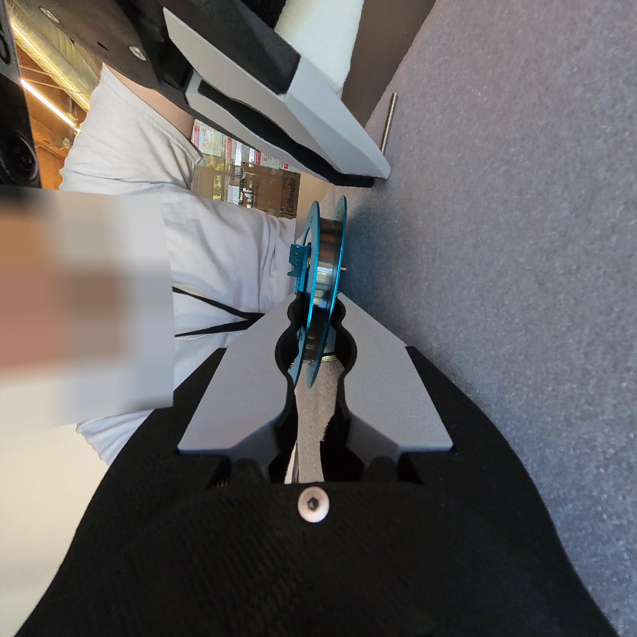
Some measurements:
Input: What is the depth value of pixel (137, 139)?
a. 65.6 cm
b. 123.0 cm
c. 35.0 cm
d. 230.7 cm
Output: c.
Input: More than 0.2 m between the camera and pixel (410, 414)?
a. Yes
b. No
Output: b.
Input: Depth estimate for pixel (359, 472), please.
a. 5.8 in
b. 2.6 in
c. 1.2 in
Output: a.
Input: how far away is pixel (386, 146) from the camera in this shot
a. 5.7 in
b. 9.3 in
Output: a.
